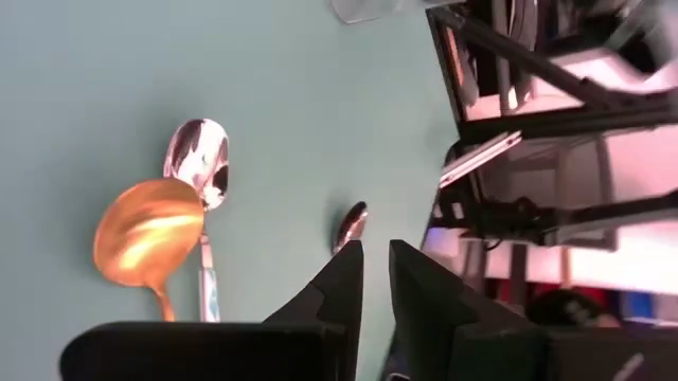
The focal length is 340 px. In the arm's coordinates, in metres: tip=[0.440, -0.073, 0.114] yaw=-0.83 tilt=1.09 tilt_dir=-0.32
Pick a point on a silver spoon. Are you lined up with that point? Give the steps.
Silver spoon: at (199, 160)
Spot straight below the gripper: (189, 245)
Offset right in the image ≈ 0.005 m
Offset up in the image ≈ 0.041 m
Image right, in the arm's axes = (cos(yaw), sin(yaw)) = (cos(-0.83), sin(-0.83)) = (0.675, -0.738)
Image up, in the arm's axes = (-sin(yaw), cos(yaw)) = (0.738, 0.675)
Move = offset right × image right + offset up × image up = 0.005 × (0.675, -0.738) + 0.041 × (0.738, 0.675) = (0.034, 0.024) m
Target = tip + move = (0.440, -0.073) + (0.034, 0.024) = (0.474, -0.049) m
Distance to move = √(0.034² + 0.024²) = 0.042 m
Lined up (within 0.02 m)? 0.042 ≥ 0.02, so no
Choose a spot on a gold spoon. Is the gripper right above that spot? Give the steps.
Gold spoon: at (146, 229)
Spot straight below the gripper: (189, 245)
Offset right in the image ≈ -0.022 m
Offset up in the image ≈ 0.008 m
Image right, in the arm's axes = (cos(yaw), sin(yaw)) = (cos(-0.83), sin(-0.83)) = (0.675, -0.738)
Image up, in the arm's axes = (-sin(yaw), cos(yaw)) = (0.738, 0.675)
Move = offset right × image right + offset up × image up = -0.022 × (0.675, -0.738) + 0.008 × (0.738, 0.675) = (-0.009, 0.022) m
Target = tip + move = (0.440, -0.073) + (-0.009, 0.022) = (0.431, -0.051) m
Distance to move = √((-0.009)² + 0.022²) = 0.024 m
Lined up (within 0.02 m)? 0.024 ≥ 0.02, so no
